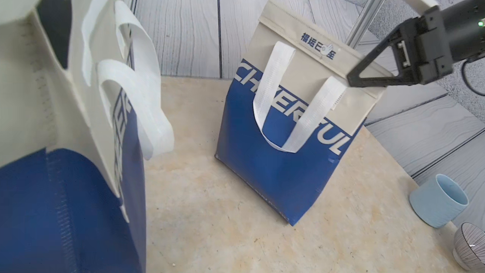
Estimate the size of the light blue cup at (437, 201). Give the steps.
Actual size ≈ 13.3 cm
Endpoints: (418, 216), (459, 185)
Apparent size = √((459 - 418)² + (216 - 185)²) = 51 px
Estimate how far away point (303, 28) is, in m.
0.318
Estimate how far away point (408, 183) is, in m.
0.700
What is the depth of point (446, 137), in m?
0.703
